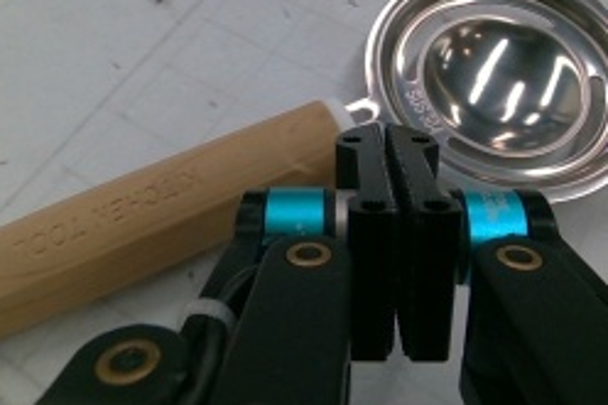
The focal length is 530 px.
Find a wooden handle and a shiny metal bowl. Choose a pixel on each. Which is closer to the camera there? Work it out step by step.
Wooden handle: at (148, 219), depth ≈ 11.0 cm
Shiny metal bowl: at (508, 67), depth ≈ 14.3 cm
Depths: 11.0 < 14.3
Closer to the camera: wooden handle
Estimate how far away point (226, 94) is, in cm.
14.6
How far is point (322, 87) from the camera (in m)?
0.148
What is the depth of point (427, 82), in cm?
13.9
